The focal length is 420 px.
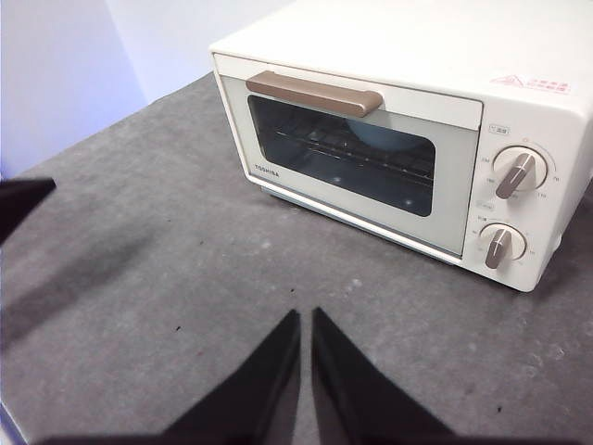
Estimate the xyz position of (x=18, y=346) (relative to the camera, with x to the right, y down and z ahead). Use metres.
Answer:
(-0.302, 0.132, 0.442)

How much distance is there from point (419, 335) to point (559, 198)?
16.6cm

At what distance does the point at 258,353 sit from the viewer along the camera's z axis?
94mm

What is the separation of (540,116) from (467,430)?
23.4 centimetres

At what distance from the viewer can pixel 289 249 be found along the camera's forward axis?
490mm

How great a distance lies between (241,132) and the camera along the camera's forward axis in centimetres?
49.7

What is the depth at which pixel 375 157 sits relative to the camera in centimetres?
39.0

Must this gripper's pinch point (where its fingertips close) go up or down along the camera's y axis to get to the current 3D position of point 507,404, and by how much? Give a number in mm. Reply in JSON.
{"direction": "down", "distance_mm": 114}

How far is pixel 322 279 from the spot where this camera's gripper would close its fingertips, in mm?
328

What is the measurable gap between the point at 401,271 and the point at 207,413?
390 mm

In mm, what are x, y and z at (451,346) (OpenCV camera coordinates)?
(131, 111, 372)

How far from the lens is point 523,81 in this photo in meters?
0.289

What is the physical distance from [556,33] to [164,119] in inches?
25.96

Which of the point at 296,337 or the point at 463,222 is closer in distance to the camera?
the point at 296,337

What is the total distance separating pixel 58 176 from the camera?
694mm

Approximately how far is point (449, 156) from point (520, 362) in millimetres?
184

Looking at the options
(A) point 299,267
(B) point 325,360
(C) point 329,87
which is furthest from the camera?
(A) point 299,267

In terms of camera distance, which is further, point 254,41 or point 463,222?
point 254,41

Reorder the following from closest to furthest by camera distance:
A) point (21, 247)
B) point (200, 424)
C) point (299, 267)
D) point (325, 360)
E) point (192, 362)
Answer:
point (200, 424) → point (325, 360) → point (192, 362) → point (299, 267) → point (21, 247)

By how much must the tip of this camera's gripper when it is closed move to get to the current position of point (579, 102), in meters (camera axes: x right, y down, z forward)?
(0.170, -0.104, 0.137)

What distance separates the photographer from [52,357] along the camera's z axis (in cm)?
42.5

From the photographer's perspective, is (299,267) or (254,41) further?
(299,267)

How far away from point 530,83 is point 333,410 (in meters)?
0.280

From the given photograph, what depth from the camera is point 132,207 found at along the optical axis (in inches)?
23.62

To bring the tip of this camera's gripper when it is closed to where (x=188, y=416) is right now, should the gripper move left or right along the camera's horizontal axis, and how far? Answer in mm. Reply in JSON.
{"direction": "left", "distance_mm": 21}

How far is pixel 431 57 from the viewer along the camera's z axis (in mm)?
337

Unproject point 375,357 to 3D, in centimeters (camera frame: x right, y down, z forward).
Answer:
(6.4, 12.2, 37.5)
